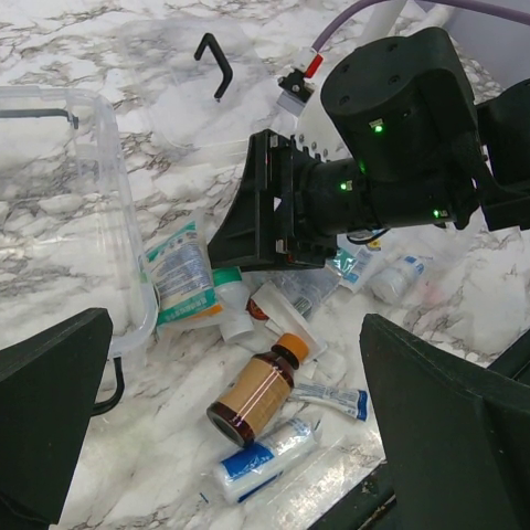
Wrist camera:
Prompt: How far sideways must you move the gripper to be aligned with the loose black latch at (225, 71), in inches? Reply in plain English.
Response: 0.8 in left to line up with the loose black latch at (225, 71).

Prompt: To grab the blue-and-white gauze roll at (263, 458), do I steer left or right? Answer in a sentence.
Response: That's right.

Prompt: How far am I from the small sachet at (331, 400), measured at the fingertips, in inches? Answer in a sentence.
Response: That's about 10.7 in.

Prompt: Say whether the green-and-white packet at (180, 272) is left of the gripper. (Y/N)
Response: Y

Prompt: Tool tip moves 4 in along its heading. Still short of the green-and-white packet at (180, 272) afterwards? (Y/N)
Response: Y

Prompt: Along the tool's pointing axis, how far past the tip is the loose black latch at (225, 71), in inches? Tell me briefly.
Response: 16.2 in in the pointing direction.

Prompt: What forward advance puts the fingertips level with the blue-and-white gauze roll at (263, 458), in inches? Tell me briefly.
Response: The blue-and-white gauze roll at (263, 458): 0.8 in.

